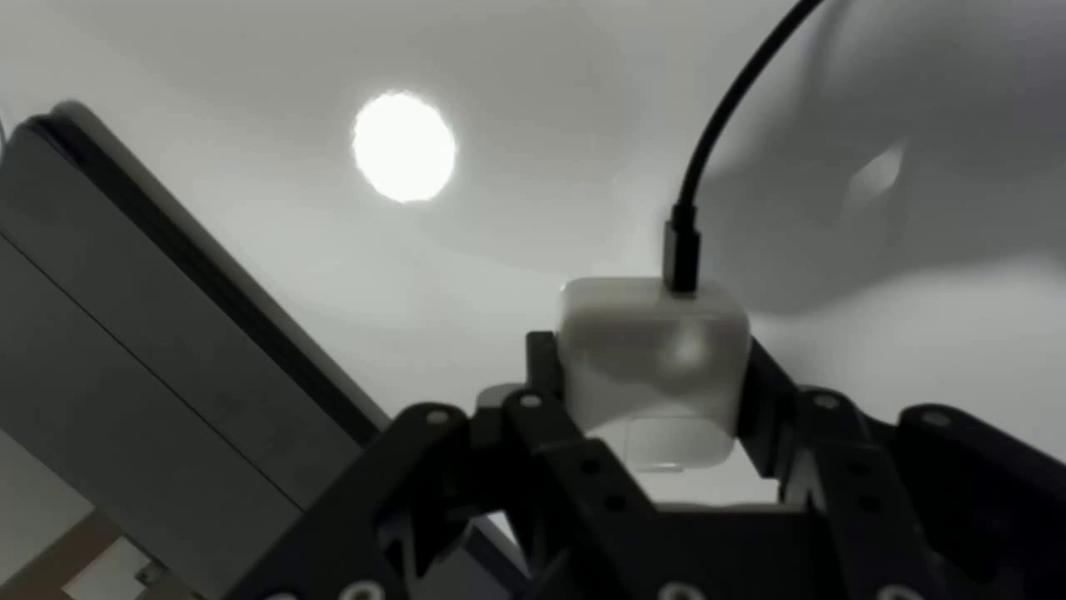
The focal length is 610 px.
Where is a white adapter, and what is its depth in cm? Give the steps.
Location: (653, 344)
Edge pixels: (654, 278), (654, 468)
Span in pixels = 468 − 278 = 190 px
Real span ≈ 4.7 cm
Depth = focal length × real span ÷ span in pixels = 610 × 4.7 ÷ 190 = 15.1 cm
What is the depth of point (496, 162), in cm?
20.4
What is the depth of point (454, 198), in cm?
21.5
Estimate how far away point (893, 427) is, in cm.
12.5
